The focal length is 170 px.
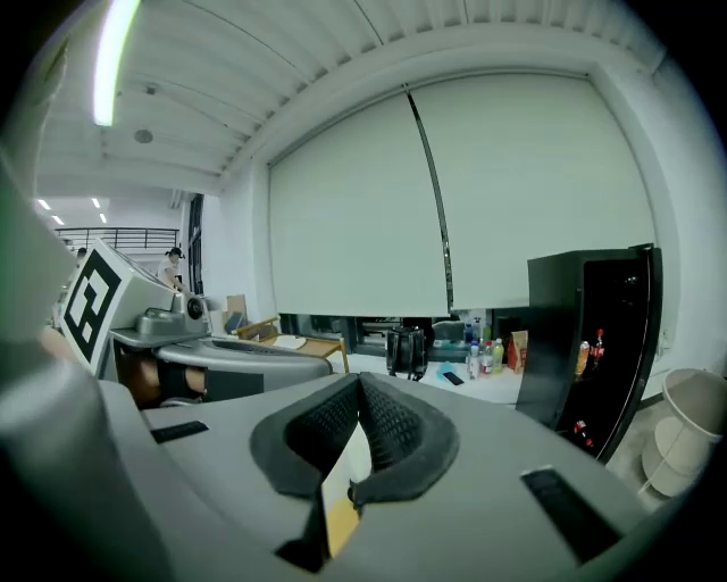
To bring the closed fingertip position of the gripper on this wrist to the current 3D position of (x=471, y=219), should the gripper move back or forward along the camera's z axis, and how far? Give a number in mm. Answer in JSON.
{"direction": "forward", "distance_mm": 750}

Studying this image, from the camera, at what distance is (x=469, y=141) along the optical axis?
77.9 cm

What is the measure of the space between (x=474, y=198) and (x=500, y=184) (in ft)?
0.61

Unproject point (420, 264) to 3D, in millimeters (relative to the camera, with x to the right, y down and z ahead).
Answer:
(367, -136, 1027)

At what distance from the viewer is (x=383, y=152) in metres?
1.06

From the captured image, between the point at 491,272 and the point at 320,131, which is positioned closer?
the point at 491,272

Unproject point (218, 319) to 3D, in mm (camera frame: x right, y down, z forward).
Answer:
(-2042, 483, 2006)

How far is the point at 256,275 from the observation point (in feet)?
5.30

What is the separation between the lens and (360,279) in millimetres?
1234

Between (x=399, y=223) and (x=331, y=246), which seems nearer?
(x=399, y=223)

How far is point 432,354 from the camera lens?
3.710ft

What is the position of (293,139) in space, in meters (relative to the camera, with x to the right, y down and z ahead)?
(-0.712, -1.537, 1.396)

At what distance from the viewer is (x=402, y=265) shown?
1081 mm

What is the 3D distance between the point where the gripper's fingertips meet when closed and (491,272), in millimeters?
1044

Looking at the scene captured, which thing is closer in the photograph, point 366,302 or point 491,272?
point 491,272

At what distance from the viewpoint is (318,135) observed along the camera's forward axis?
1322mm

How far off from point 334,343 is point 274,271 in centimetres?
124.2

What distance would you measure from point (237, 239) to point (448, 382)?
2.45 m

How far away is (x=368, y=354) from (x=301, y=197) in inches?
60.63

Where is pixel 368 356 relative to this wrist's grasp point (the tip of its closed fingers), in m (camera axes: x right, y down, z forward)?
(0.062, 0.517, 1.224)

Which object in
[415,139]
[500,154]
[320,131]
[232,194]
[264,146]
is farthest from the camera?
[232,194]

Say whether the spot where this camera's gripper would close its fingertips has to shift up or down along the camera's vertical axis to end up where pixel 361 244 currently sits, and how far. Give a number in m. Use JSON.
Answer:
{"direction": "up", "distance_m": 0.349}

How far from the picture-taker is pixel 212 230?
2.27m

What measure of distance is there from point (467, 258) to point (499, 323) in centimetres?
62.2

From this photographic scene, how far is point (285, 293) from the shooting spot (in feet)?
5.46

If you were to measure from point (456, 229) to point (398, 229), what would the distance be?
360 millimetres

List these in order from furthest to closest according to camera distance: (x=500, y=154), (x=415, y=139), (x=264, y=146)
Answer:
1. (x=264, y=146)
2. (x=415, y=139)
3. (x=500, y=154)
